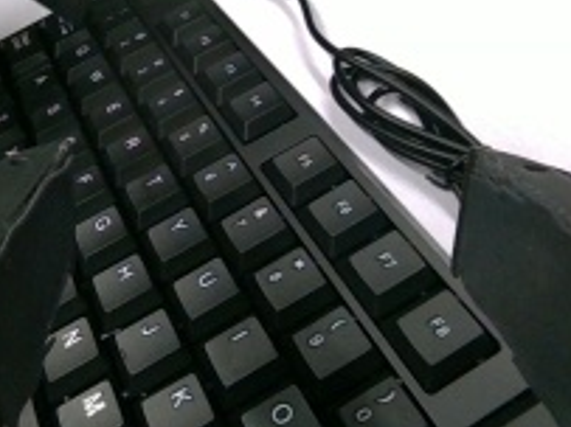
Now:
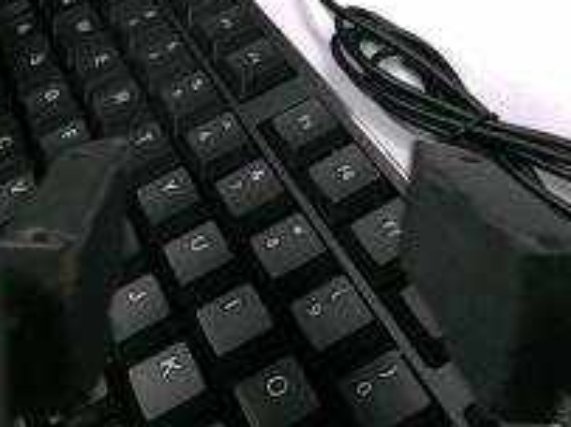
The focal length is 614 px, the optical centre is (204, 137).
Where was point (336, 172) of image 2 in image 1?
[334, 208]
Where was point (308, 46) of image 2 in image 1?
[308, 88]
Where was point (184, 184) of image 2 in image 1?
[191, 223]
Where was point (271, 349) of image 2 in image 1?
[276, 379]
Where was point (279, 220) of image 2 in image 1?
[282, 255]
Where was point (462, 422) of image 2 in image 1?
out of view
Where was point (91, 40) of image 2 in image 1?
[103, 89]
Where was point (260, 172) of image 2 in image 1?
[263, 210]
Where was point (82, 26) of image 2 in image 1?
[95, 76]
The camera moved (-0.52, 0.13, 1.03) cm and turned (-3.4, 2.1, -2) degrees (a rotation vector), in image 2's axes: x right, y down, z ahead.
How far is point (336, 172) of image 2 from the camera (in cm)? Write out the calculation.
Same point in image 1: (334, 208)
Lens distortion: small
Corrected for the turn = (334, 208) rotated by (3.4, -2.1, 2) degrees = (308, 175)
Disparity in x = 308 − 336 = -28 px
Pixels from centre = 308 − 204 = 104 px
Depth = (focal length × move right − pixels from centre × move ahead) ÷ disparity = (614 × (-0.52) − 104 × 1.03) ÷ (-28) = (-319.28 − 107.12) ÷ (-28) = -426.4 ÷ (-28) = 15.2 cm
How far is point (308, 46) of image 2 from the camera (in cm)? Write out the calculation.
Same point in image 1: (308, 88)
Lens distortion: small
Corrected for the turn = (308, 88) rotated by (3.4, -2.1, 2) degrees = (288, 55)
Disparity in x = 288 − 308 = -20 px
Pixels from centre = 288 − 204 = 84 px
Depth = (focal length × move right − pixels from centre × move ahead) ÷ disparity = (614 × (-0.52) − 84 × 1.03) ÷ (-20) = (-319.28 − 86.52) ÷ (-20) = -405.8 ÷ (-20) = 20.3 cm
